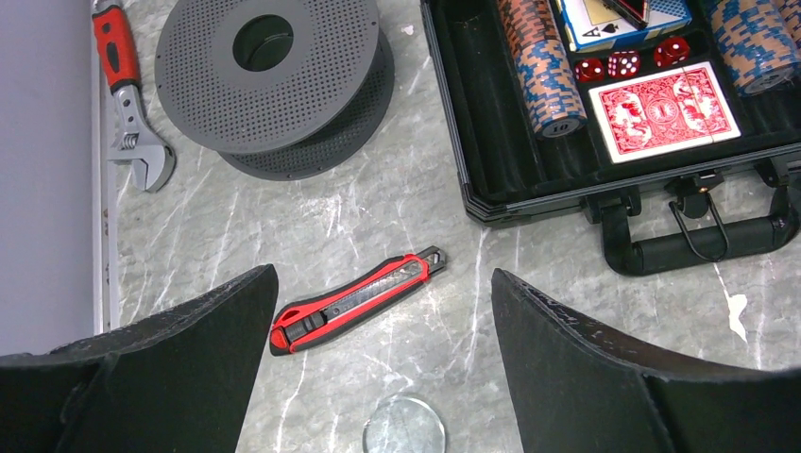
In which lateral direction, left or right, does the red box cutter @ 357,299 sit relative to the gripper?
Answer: Left
